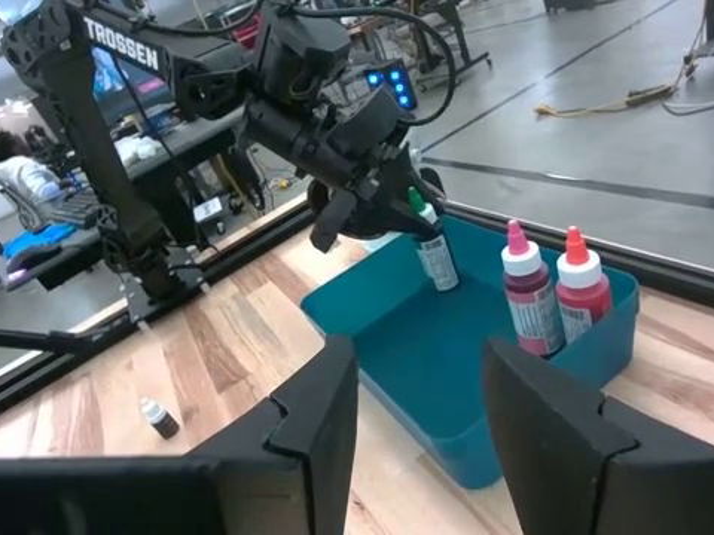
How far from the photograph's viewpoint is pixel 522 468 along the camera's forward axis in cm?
8.3

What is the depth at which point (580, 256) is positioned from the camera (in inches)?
12.73

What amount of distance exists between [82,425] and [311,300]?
33.7cm

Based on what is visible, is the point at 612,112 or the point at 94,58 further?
the point at 612,112

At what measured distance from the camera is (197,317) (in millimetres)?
714

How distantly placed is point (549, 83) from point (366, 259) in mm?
4014

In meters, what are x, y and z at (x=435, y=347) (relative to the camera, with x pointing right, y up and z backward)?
(0.075, -0.076, -0.461)

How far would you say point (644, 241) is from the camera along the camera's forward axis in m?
1.950

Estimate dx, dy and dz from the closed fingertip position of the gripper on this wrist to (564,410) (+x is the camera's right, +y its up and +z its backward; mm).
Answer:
(16, -2, 39)

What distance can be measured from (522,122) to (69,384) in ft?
11.429

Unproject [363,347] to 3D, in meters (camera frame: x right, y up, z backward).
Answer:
(0.008, -0.082, -0.503)

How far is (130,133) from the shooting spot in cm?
146.2

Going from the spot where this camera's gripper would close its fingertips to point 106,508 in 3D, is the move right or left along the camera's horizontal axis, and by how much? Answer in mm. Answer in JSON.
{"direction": "left", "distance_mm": 34}

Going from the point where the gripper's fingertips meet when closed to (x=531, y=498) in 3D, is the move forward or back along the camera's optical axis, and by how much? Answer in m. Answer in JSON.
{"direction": "back", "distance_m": 0.030}

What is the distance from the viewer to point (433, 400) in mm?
405

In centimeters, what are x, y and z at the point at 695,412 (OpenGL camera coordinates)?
(22.4, -9.6, -30.9)

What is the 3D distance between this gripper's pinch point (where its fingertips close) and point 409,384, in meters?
0.337

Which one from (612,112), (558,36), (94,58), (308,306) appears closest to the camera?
(308,306)

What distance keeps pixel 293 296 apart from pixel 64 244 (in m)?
0.765

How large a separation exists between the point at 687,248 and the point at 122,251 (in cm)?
196.3

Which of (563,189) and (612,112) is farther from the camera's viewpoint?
(612,112)

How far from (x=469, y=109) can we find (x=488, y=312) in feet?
13.122

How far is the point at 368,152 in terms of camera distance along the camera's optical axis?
452 mm

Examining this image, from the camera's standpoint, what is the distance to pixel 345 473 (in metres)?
0.086

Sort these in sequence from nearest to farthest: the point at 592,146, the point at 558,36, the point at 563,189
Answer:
the point at 563,189 < the point at 592,146 < the point at 558,36

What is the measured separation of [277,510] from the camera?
0.049m

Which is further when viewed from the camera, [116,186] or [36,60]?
[116,186]
